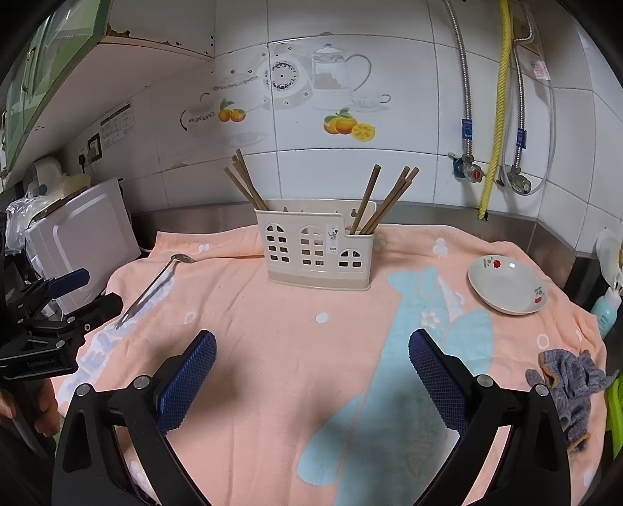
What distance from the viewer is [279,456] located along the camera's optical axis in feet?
0.616

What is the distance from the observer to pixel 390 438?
0.195 metres

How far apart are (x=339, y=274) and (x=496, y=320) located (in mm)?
291

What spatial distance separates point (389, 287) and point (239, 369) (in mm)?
285

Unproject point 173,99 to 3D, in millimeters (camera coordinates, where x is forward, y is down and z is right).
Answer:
(394, -388, -321)

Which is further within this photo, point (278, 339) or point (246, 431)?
point (278, 339)

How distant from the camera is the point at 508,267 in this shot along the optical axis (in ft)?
1.266

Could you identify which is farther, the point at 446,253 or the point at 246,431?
the point at 446,253

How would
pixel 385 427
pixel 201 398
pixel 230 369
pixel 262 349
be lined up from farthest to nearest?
pixel 262 349 > pixel 230 369 > pixel 201 398 > pixel 385 427

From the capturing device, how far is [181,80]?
0.367 meters

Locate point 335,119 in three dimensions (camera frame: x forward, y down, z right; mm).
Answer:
(399, -278, 47)

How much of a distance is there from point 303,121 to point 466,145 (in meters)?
0.322

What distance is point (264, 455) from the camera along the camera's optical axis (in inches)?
7.41

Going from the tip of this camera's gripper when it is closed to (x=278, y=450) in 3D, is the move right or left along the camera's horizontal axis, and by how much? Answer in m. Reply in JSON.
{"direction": "left", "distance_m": 0.035}

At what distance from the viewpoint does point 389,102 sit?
36.0 cm

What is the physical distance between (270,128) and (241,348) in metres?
0.409

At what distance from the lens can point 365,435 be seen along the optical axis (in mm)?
203

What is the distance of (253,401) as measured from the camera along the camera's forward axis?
246 mm

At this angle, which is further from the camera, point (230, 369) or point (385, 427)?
point (230, 369)

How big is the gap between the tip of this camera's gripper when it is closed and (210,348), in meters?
0.056

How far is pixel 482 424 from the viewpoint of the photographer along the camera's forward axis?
0.045m

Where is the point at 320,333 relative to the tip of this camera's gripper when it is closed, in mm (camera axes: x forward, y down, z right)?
(207, 62, 13)

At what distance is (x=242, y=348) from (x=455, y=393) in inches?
11.83

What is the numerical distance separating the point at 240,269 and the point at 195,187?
0.244 m

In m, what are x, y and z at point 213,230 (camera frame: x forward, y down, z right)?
(0.543, -0.082, -0.235)

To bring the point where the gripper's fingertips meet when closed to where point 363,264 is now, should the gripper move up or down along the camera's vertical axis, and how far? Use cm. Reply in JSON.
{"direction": "up", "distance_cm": 3.7}

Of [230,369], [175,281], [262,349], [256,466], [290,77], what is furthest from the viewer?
[175,281]
